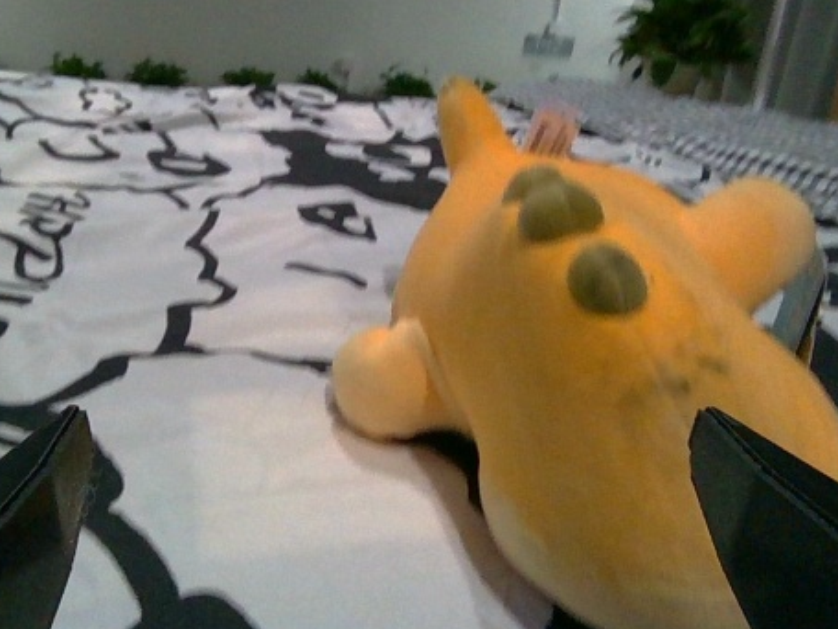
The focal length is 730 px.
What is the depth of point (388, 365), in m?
0.280
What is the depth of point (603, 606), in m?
0.180
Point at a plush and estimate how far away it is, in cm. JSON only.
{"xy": [572, 308], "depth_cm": 17.8}
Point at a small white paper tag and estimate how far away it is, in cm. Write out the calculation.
Location: (552, 133)
Edges: (532, 122), (573, 138)
Span in pixels = sqrt((573 - 532)^2 + (138 - 122)^2) = 44 px
Real span ≈ 2.1 cm
Distance from the camera = focal length * real span / span in pixels = 730 * 2.1 / 44 = 34.8 cm
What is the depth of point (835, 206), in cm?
72.1
